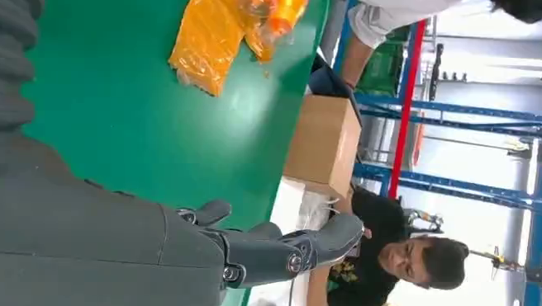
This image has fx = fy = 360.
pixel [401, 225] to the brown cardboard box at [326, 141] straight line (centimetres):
83.8
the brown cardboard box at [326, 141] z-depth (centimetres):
87.0
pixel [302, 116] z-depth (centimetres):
90.5
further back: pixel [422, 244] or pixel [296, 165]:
pixel [422, 244]
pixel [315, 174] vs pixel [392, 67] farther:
pixel [392, 67]
